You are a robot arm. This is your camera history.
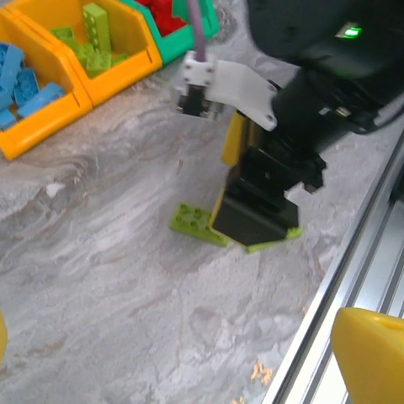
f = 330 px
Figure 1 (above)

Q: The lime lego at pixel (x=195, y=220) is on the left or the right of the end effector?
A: My answer: right.
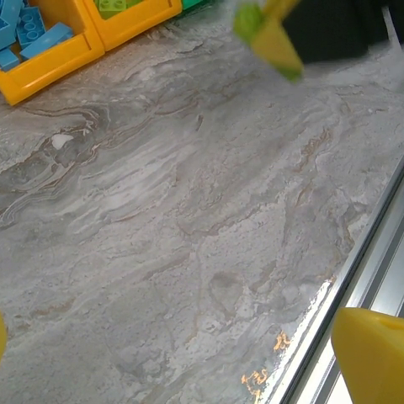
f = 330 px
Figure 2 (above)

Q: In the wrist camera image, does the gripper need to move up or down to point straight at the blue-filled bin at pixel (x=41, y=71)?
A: Up, toward the blue-filled bin at pixel (x=41, y=71).
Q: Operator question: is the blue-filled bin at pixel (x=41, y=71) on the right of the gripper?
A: nope
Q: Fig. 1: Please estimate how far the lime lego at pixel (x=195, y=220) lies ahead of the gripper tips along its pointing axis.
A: 9 inches or so.
